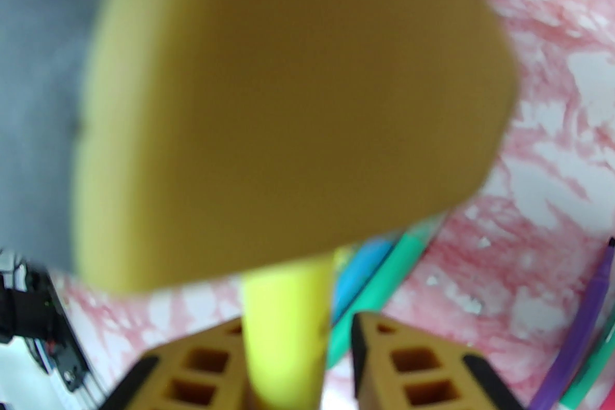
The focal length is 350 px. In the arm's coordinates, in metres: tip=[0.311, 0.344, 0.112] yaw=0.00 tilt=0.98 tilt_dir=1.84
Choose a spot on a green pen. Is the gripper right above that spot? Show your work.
Green pen: at (402, 258)
Going straight down, the gripper lands at: (383, 321)
Gap right in the picture ≈ 0.014 m
Gap up in the picture ≈ 0.034 m
Picture right, in the arm's axes = (cos(yaw), sin(yaw)) = (cos(0.00), sin(0.00)) = (1.000, 0.000)
Picture up, in the arm's axes = (-sin(yaw), cos(yaw)) = (0.000, 1.000)
Move = gap right × picture right + gap up × picture up = 0.014 × (1.000, 0.000) + 0.034 × (0.000, 1.000) = (0.014, 0.034) m
New position = tip + move = (0.311, 0.344) + (0.014, 0.034) = (0.325, 0.378) m
Length of the move = √(0.014² + 0.034²) = 0.037 m
Lined up (within 0.02 m)? 0.037 ≥ 0.02, so no
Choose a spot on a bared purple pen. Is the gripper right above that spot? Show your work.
Bared purple pen: at (561, 371)
Going straight down, the gripper lands at: (383, 321)
Gap right in the picture ≈ 0.105 m
Gap up in the picture ≈ -0.049 m
Picture right, in the arm's axes = (cos(yaw), sin(yaw)) = (cos(0.00), sin(0.00)) = (1.000, 0.000)
Picture up, in the arm's axes = (-sin(yaw), cos(yaw)) = (0.000, 1.000)
Move = gap right × picture right + gap up × picture up = 0.105 × (1.000, 0.000) + (-0.049) × (0.000, 1.000) = (0.105, -0.049) m
New position = tip + move = (0.311, 0.344) + (0.105, -0.049) = (0.416, 0.295) m
Length of the move = √(0.105² + (-0.049)²) = 0.116 m
Lined up (within 0.02 m)? 0.116 ≥ 0.02, so no
